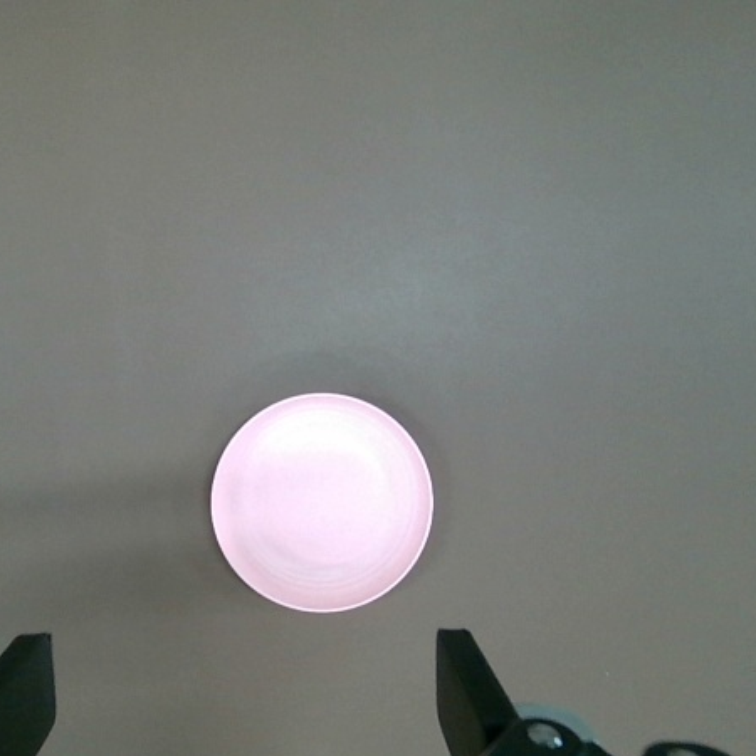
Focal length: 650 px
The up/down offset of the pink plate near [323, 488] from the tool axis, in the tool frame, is 0.06 metres down.
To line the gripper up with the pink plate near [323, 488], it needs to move 0.05 metres to the right.
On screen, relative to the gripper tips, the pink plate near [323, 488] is higher.
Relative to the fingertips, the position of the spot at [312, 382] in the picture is higher.
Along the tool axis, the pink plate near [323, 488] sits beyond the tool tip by 0.42 metres.
